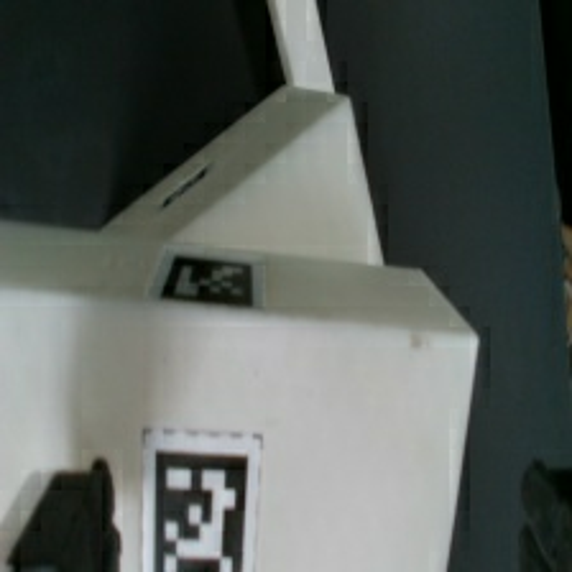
the cabinet at pixel [307, 307] range from camera: 9.2 centimetres
depth excess of the surface at [67, 213] over the surface at [231, 420]: 14.6 centimetres
the surface at [361, 325] z-depth: 9.0 centimetres
closer to camera (the surface at [31, 292] vs the surface at [90, 203]): the surface at [31, 292]
viewer distance to the surface at [121, 141]: 23.3 centimetres
range the cabinet at pixel [307, 307] to the surface at [90, 203]: 18.9 centimetres
the surface at [39, 90] depth: 22.3 centimetres
est. distance the surface at [39, 90] to the surface at [31, 292]: 17.9 centimetres
